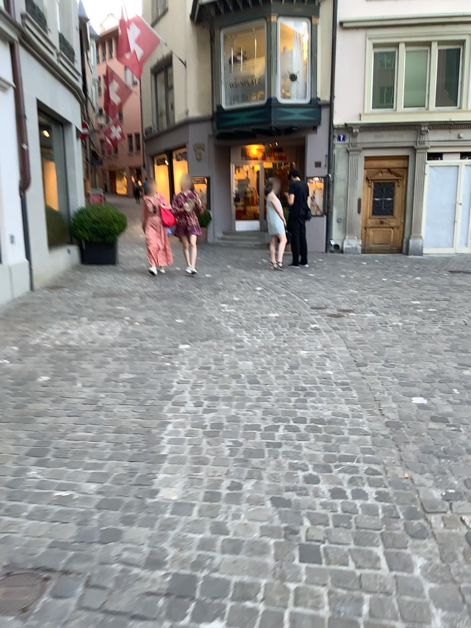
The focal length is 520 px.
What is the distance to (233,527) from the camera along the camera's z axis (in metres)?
2.04

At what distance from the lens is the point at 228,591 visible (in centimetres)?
171

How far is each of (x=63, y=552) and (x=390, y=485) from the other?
1397mm

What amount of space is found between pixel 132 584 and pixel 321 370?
8.13 ft

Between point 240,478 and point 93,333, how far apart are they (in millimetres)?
2970

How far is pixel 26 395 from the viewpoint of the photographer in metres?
3.38

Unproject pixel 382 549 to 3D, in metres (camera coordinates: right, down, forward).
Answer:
(0.55, 0.89, 1.92)

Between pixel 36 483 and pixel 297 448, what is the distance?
1266 millimetres

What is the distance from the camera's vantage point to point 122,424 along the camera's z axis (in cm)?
297

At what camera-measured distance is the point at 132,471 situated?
8.07ft

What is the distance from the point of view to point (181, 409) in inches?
126

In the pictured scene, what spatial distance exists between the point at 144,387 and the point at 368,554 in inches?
80.0

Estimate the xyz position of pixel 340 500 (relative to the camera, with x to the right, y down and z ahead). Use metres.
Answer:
(0.46, 0.83, 2.23)

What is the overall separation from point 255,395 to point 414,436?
105 centimetres

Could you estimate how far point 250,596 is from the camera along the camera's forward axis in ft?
5.54

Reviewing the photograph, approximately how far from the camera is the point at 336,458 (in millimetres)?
2592

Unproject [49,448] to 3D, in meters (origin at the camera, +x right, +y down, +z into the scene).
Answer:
(-0.95, 0.72, 2.66)

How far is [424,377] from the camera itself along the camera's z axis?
3.74 m
